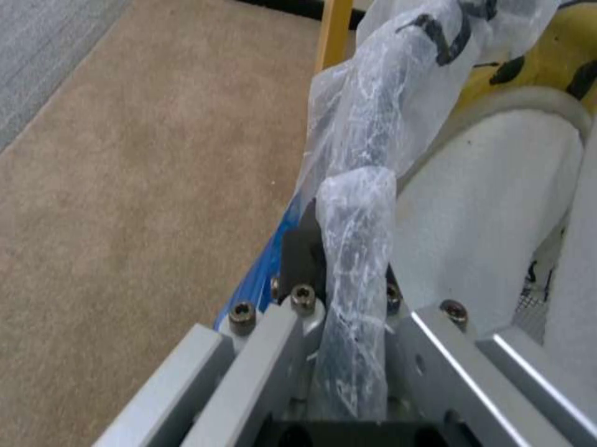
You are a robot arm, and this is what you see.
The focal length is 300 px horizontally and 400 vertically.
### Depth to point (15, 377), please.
approx. 37.3 centimetres

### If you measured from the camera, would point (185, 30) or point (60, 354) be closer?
point (60, 354)

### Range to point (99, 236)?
approx. 48.7 centimetres

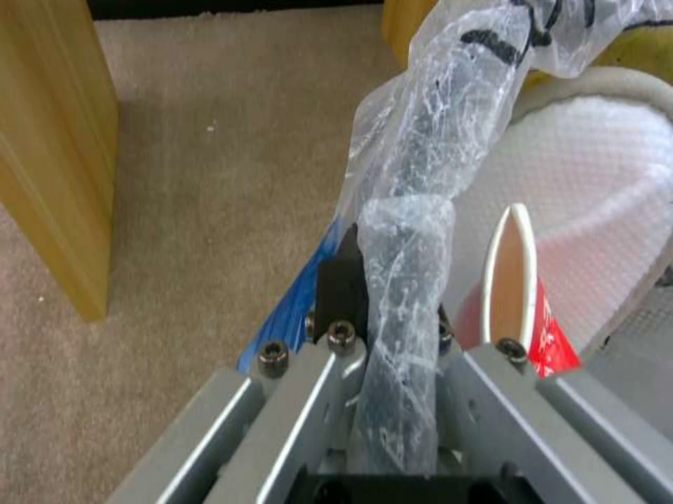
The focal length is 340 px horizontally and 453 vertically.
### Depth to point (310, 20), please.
approx. 90.6 centimetres

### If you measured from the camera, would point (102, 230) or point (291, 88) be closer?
point (102, 230)

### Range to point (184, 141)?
approx. 62.2 centimetres

